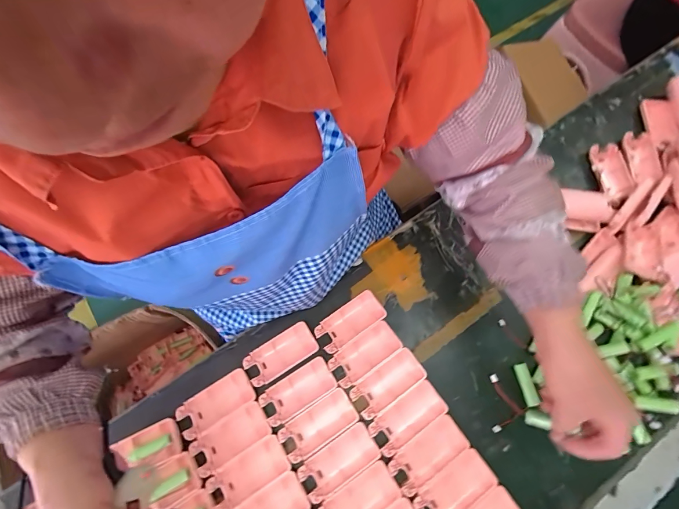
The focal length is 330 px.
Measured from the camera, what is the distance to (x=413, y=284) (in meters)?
0.470

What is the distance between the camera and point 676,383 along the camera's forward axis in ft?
1.314

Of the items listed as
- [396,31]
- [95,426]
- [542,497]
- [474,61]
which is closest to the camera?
[396,31]

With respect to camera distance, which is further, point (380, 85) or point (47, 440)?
point (47, 440)

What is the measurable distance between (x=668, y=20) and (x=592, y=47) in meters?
0.213

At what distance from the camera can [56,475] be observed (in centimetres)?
25.4

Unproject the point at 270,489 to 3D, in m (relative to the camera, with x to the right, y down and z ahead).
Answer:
(-0.081, 0.273, 0.384)

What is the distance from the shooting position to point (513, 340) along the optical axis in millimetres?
439

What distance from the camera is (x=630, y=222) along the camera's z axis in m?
0.465

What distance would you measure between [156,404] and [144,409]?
0.013 m

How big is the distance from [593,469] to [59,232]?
0.587 meters

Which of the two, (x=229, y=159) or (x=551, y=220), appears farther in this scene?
(x=551, y=220)

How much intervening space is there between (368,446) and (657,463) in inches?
13.81

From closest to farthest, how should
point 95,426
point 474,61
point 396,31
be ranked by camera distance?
point 396,31
point 474,61
point 95,426

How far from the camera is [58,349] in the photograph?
0.337m

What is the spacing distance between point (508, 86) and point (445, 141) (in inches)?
2.86

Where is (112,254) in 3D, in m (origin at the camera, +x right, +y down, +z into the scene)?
(-0.155, 0.000, 0.225)

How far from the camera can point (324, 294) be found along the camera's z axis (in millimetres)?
445

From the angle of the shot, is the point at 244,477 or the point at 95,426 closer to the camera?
the point at 95,426

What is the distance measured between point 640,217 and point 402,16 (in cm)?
47.1

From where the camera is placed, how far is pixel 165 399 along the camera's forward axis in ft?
1.391

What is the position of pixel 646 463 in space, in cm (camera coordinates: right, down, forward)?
(37.1, 25.2, 39.8)

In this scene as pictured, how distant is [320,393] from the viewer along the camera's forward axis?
41.6 cm
